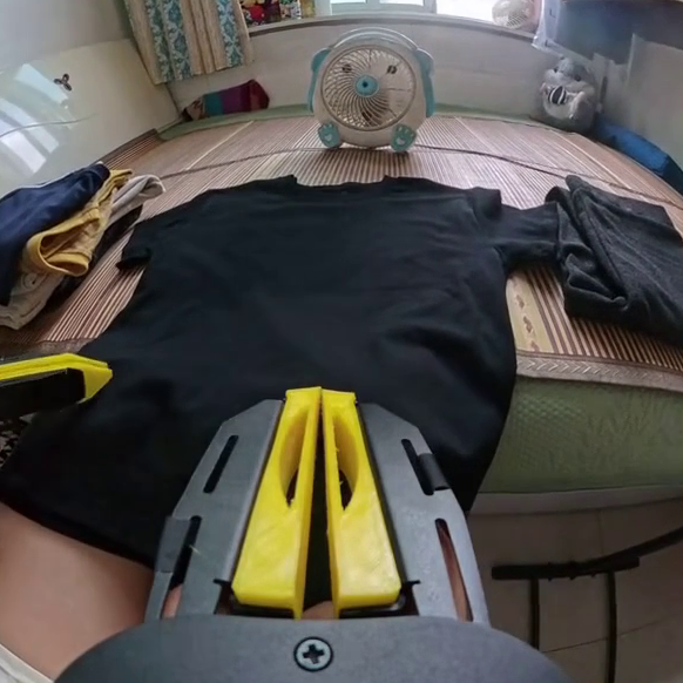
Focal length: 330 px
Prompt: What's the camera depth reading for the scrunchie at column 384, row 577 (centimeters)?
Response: Can't see any scrunchie

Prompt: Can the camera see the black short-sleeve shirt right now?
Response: Yes

